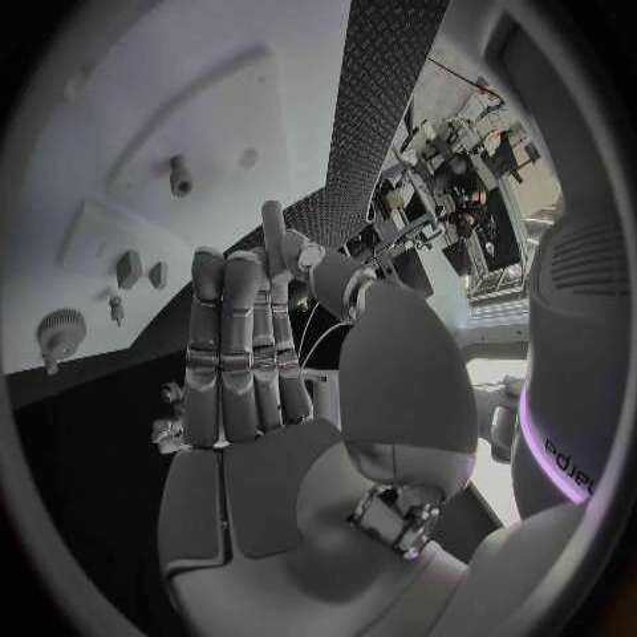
1. How much distance separates the camera from the peg at (179,174), in cm? Number only.
7.1
2. Please tell me the depth of pixel (271,138) as seen from the camera. Use cm. Number only.
10.8
3. Need to know how much deeper pixel (271,177) is than pixel (262,142). Use cm. Number only.
4.2
4. Guess how far pixel (370,150) is from the lens. Use cm. Number only.
19.3
5. pixel (331,227) further from lens than pixel (197,211)
Yep
6. How far does pixel (370,150) sit from the peg at (179,174), in cm? Number only.
22.7
7. What's the camera's distance to pixel (356,151), in cm? Number only.
18.3
